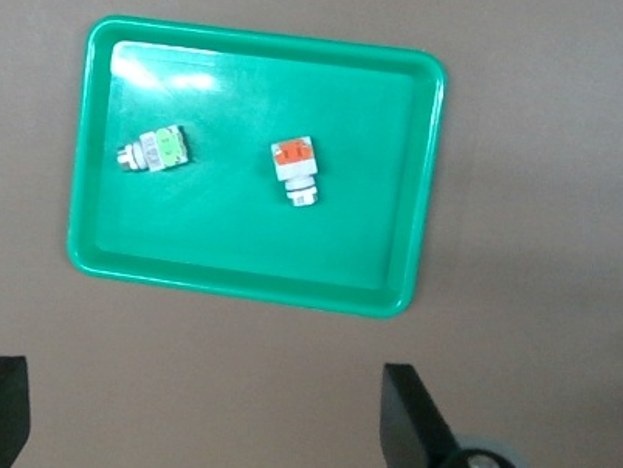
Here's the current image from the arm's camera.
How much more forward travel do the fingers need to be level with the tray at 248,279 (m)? About 0.425 m
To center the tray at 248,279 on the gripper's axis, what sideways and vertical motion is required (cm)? Right: 1.5 cm; down: 8.3 cm
